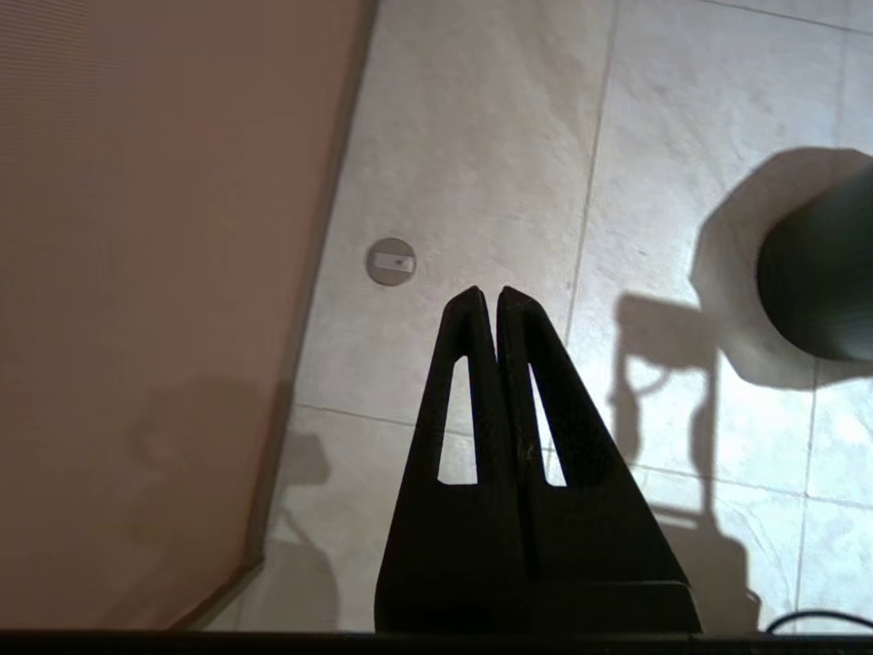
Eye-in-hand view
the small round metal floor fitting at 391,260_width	5.9 centimetres
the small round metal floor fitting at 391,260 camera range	70.2 centimetres
